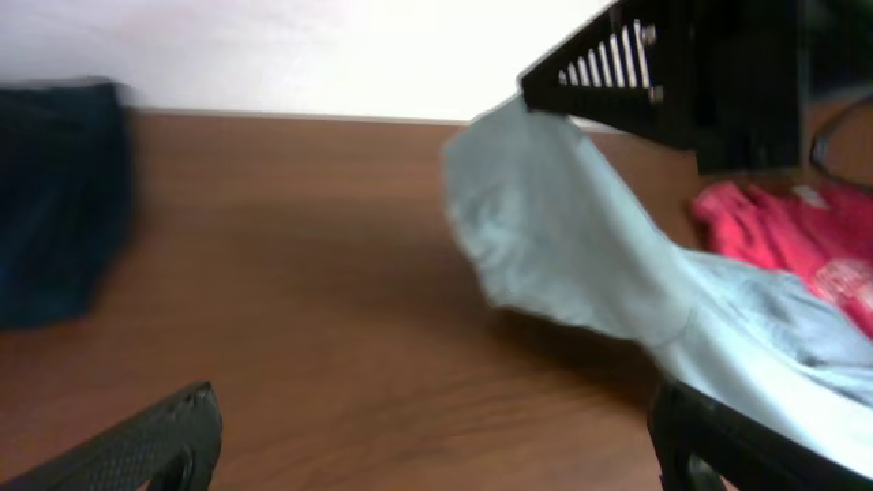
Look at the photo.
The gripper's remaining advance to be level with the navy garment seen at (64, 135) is 288 mm.
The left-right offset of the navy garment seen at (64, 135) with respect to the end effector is 303 mm left.
